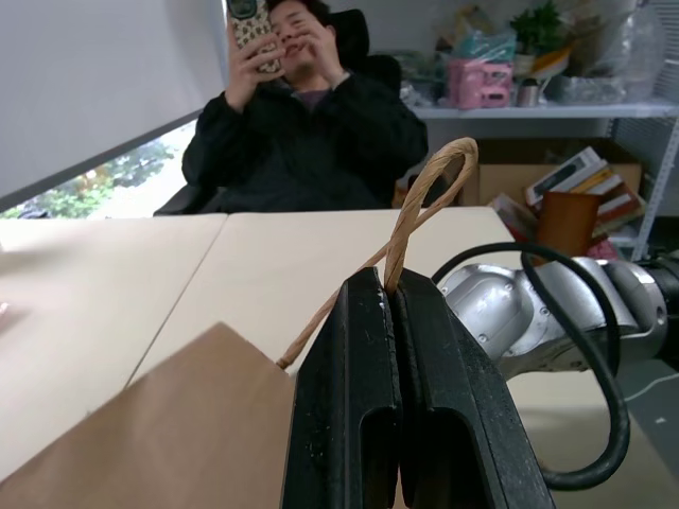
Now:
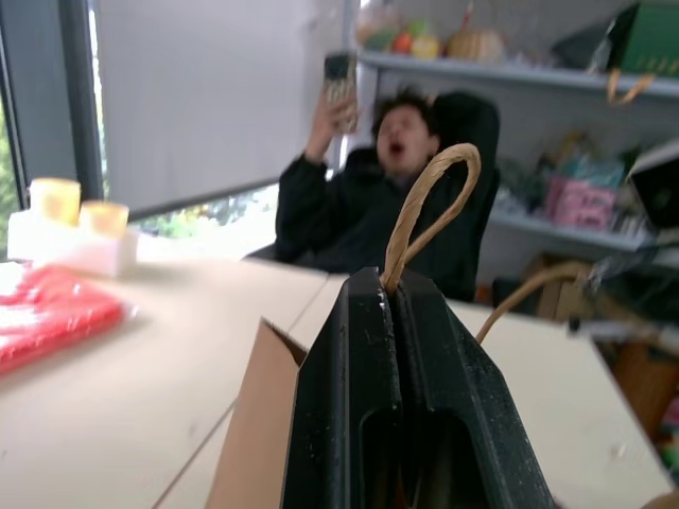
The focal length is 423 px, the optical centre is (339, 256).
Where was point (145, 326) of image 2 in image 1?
[19, 321]
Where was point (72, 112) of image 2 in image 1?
out of view
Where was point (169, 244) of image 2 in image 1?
[41, 223]
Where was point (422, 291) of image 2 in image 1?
on the gripper
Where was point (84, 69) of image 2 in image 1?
out of view
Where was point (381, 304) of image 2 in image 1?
on the gripper
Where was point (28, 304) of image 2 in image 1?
out of view
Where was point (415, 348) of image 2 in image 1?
on the gripper
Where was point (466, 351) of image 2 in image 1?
on the gripper
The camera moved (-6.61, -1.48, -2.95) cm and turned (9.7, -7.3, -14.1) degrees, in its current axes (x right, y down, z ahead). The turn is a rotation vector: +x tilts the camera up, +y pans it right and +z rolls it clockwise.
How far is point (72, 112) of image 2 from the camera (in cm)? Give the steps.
In image 1: out of view, so can't triangulate
Estimated depth: about 87.4 cm
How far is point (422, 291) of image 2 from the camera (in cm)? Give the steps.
In image 1: it moves with the camera, so can't triangulate
Estimated depth: about 8.0 cm
